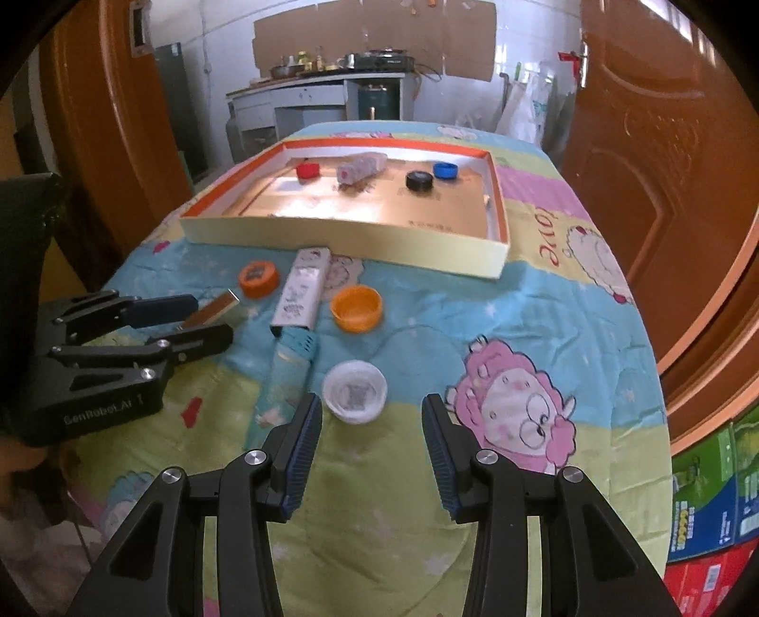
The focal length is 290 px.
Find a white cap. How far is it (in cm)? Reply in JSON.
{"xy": [355, 392], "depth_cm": 14.2}
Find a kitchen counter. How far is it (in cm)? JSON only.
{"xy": [323, 90], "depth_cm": 127.4}
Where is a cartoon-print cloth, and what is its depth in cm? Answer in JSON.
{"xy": [517, 418], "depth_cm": 13.6}
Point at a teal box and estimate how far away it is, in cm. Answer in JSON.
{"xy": [285, 380], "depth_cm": 14.4}
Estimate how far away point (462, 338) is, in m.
0.17
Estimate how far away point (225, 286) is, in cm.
20.9
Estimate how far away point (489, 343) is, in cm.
16.6
